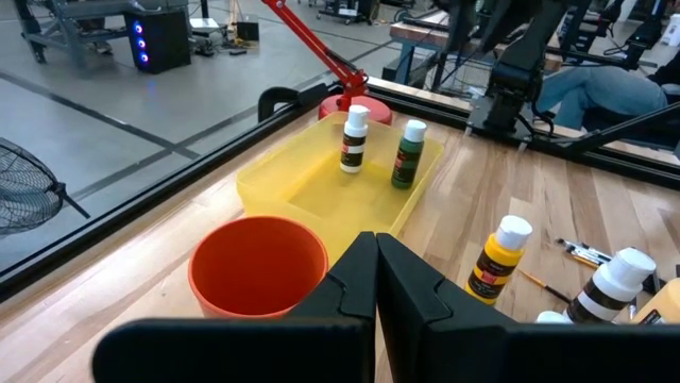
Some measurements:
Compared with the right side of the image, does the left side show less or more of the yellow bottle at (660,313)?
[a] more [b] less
[b]
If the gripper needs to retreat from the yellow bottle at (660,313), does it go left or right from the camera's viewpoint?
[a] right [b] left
[b]
